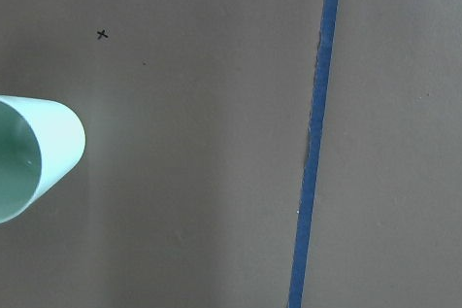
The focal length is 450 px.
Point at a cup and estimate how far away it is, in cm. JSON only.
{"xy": [13, 146], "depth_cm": 33.0}
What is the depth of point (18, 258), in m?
0.347
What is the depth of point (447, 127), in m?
0.330
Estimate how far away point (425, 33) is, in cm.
32.5
